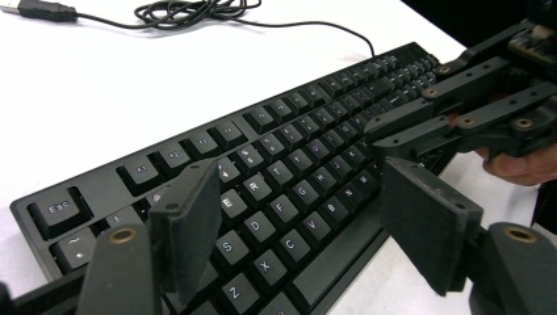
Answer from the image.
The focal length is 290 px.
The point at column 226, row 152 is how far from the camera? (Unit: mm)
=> About 174mm.
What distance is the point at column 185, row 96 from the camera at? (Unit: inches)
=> About 8.6in.
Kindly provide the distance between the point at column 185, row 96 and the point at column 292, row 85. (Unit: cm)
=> About 10.0cm.
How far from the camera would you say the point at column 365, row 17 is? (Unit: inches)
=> About 16.3in.
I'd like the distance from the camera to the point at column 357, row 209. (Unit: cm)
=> About 18.6cm.
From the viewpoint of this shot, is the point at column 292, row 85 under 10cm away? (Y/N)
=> N.
